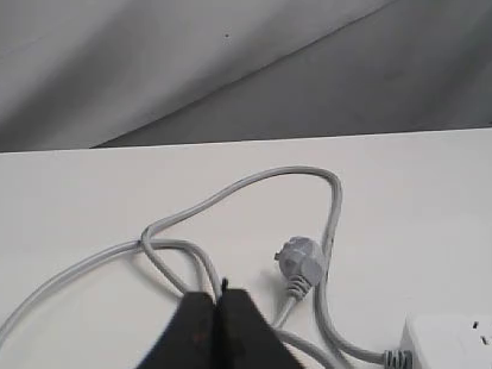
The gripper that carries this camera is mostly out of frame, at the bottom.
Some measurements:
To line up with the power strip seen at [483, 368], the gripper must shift right.
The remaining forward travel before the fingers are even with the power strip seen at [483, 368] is 168 mm.
